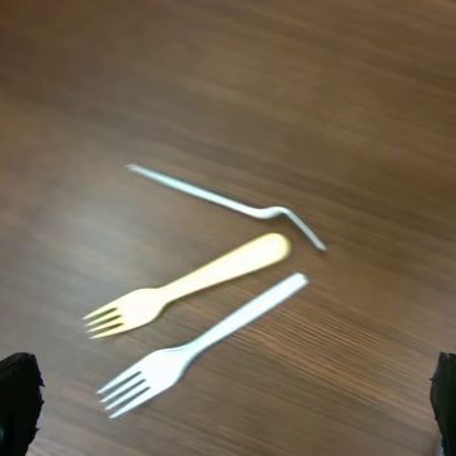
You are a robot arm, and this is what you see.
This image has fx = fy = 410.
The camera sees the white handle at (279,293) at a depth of 32 centimeters.
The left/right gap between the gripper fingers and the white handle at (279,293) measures 3 centimeters right.
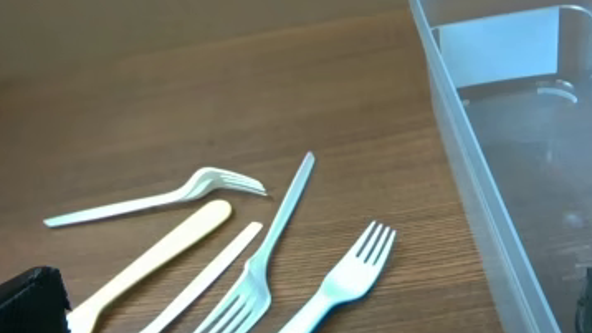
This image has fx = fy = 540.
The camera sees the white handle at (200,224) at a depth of 36 centimeters.
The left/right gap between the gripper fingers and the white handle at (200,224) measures 8 centimeters left.
